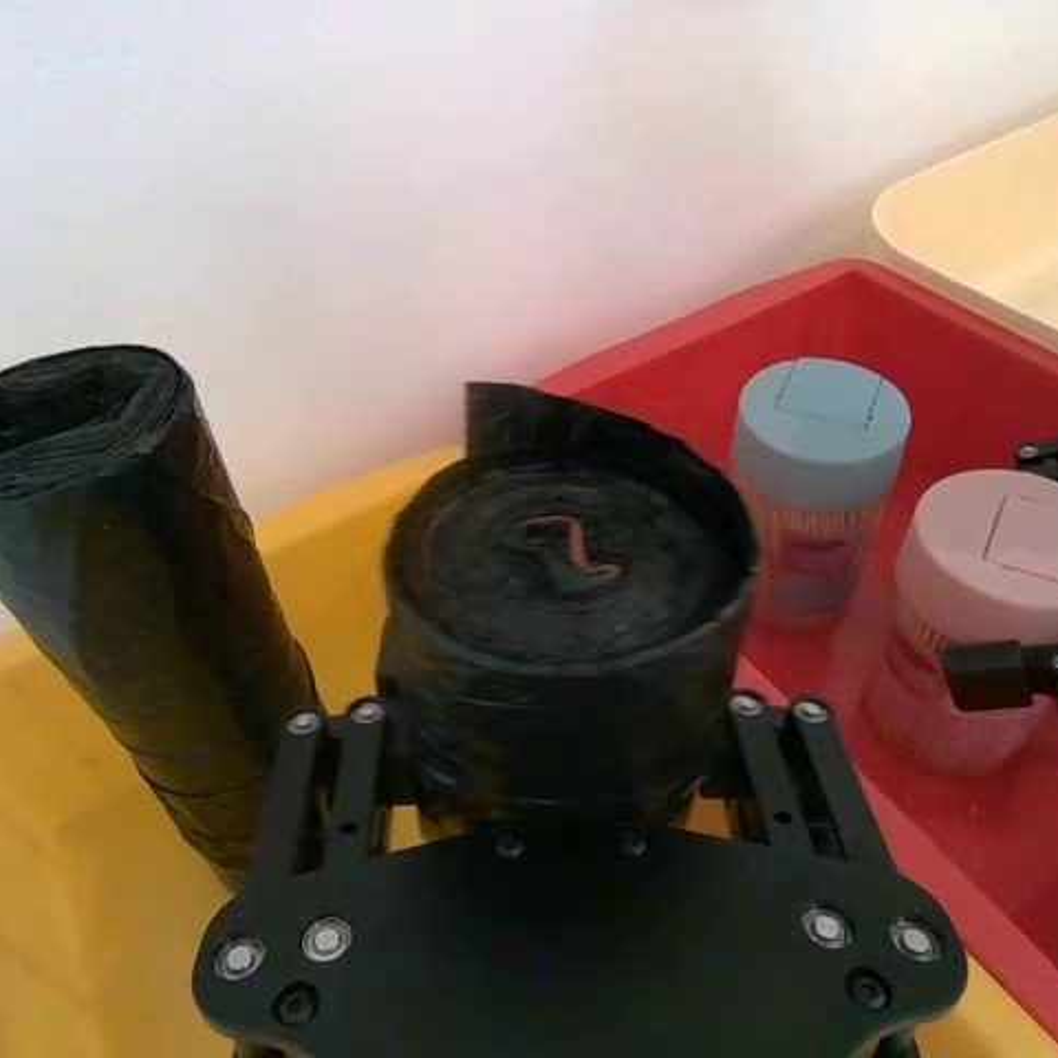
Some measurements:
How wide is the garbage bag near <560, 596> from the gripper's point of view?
The span of the garbage bag near <560, 596> from edge to edge is 4.9 cm.
